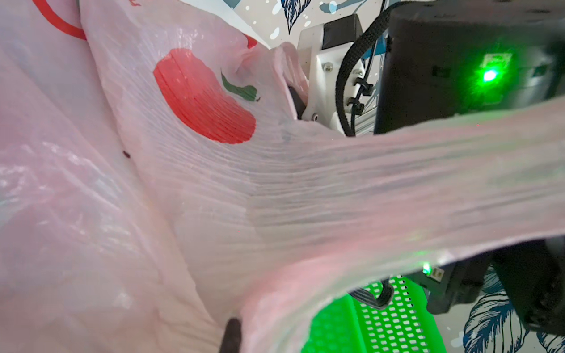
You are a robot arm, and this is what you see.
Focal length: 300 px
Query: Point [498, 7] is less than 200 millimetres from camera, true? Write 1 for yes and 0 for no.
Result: 1
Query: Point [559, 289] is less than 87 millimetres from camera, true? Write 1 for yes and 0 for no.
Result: 0
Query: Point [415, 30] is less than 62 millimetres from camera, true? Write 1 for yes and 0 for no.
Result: 0
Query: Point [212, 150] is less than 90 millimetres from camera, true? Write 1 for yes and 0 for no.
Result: 0
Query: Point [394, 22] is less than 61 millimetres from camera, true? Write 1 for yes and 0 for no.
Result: 0
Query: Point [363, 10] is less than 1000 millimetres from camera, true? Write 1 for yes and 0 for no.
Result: 1
